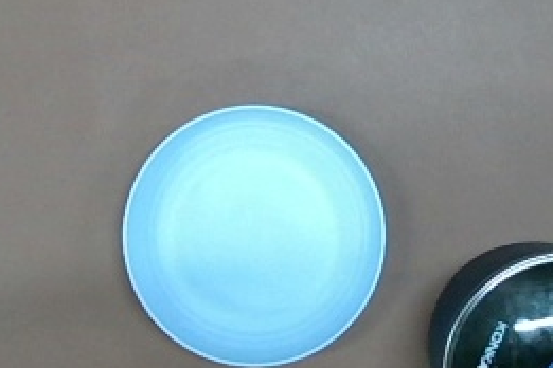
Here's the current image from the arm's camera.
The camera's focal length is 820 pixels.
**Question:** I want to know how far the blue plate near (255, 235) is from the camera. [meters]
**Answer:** The depth is 0.646 m.

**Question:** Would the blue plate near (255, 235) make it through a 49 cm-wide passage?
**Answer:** yes

